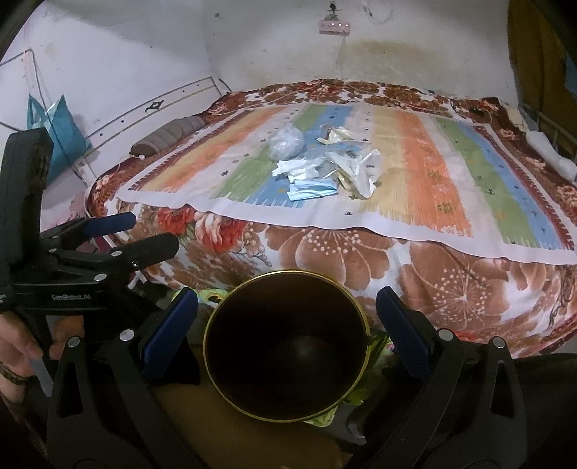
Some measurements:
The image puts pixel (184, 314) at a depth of 97 mm.
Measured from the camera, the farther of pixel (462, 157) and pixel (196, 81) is pixel (196, 81).
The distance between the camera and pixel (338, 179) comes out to 442 mm.
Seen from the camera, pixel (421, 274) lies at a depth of 273 mm.
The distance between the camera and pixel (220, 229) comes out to 405 mm.
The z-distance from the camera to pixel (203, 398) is 268 mm.
